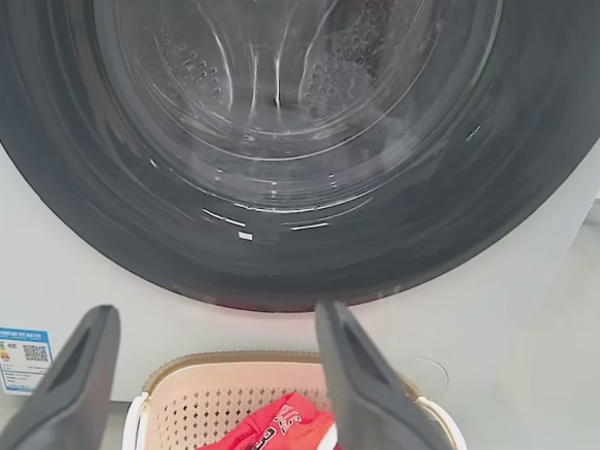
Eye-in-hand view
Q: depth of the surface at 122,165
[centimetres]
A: 36.1 cm
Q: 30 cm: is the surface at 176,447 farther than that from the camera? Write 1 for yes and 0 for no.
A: 1
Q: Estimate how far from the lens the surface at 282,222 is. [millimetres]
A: 409 mm
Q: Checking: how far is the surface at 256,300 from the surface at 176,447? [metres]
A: 0.168 m
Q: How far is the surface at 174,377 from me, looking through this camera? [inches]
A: 17.3 in
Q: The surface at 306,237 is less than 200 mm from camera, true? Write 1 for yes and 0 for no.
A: 0
